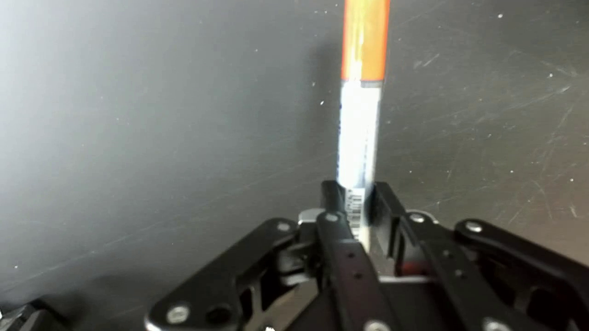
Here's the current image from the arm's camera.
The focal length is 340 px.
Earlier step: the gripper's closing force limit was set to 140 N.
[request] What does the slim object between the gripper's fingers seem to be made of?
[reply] It seems to be made of plastic.
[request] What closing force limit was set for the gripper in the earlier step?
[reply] 140 N
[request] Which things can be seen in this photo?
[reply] A black gripper, an orange and white marker-like object, and a scuffed dark surface.
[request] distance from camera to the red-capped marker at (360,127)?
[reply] ~14.9 cm
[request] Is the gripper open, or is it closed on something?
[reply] The gripper is closed on a slim stick-like object.
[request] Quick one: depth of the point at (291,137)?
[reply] ~22.2 cm
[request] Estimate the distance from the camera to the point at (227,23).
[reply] ~18.9 cm
